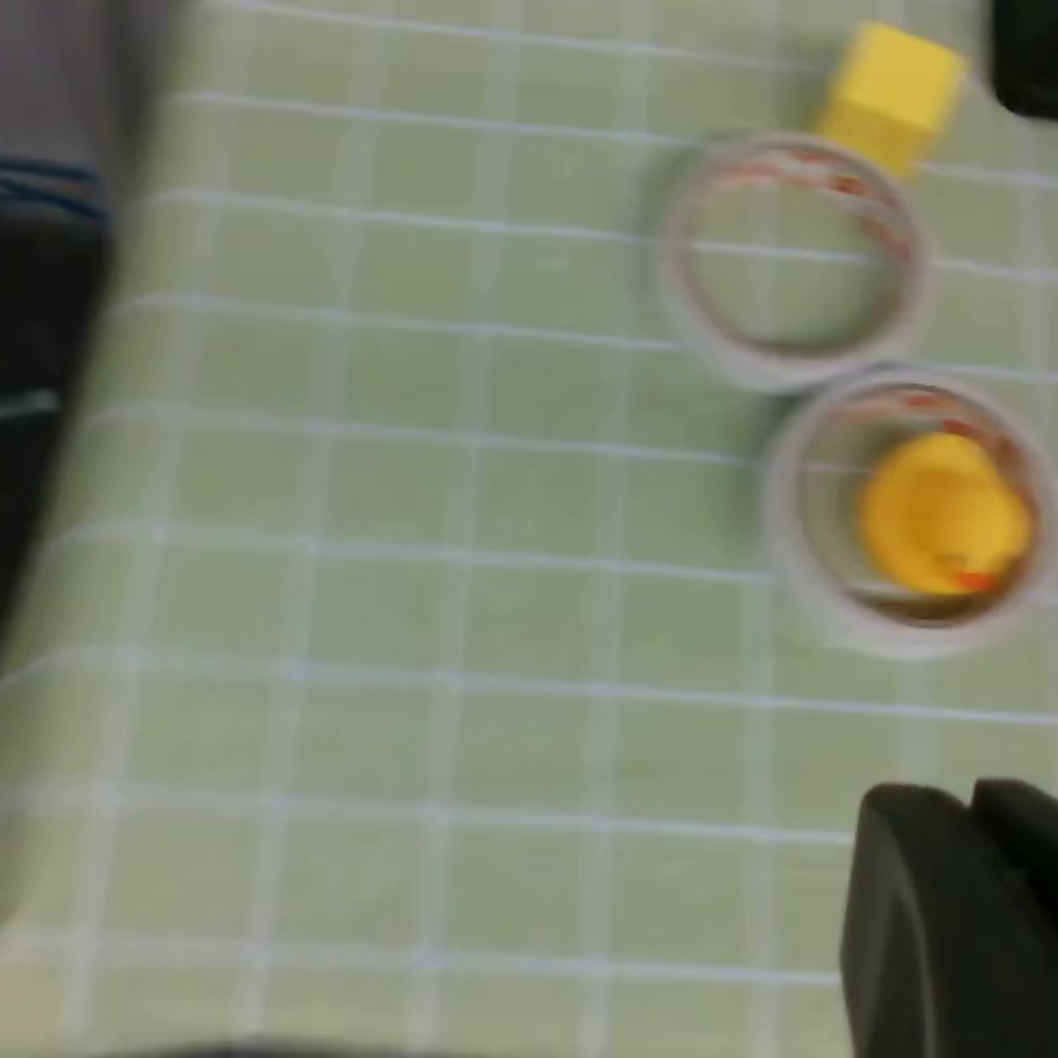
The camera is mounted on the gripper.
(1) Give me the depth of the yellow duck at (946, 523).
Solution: The depth is 405 millimetres.
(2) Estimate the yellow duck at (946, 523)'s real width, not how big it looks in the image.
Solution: Close to 45 millimetres.
